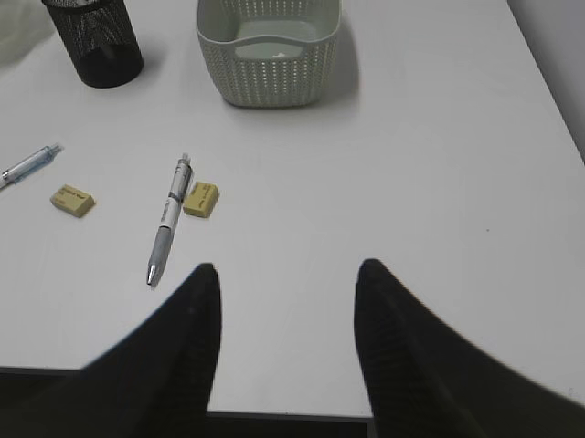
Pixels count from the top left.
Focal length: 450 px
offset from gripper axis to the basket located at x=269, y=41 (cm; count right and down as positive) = -1, -4
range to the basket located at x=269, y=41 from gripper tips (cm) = 36
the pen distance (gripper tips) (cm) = 30
